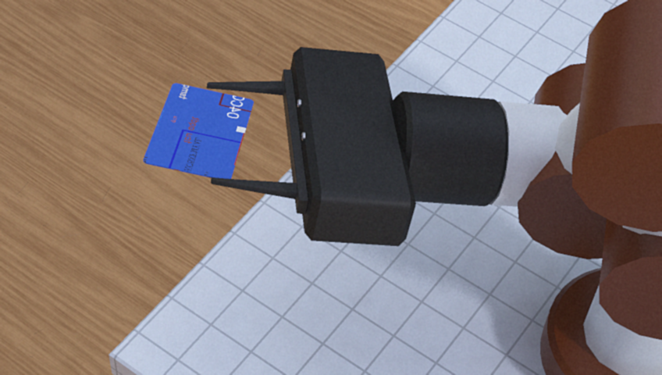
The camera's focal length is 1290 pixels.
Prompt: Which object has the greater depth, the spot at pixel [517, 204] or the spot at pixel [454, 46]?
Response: spot at pixel [454, 46]

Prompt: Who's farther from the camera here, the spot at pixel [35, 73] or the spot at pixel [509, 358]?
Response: spot at pixel [35, 73]

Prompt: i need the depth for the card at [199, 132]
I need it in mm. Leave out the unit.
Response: 806

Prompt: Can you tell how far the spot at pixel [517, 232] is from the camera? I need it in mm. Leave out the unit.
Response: 973

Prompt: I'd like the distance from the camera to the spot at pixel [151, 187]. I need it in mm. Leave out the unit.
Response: 1983

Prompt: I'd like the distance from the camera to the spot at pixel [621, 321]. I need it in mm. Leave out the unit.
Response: 789

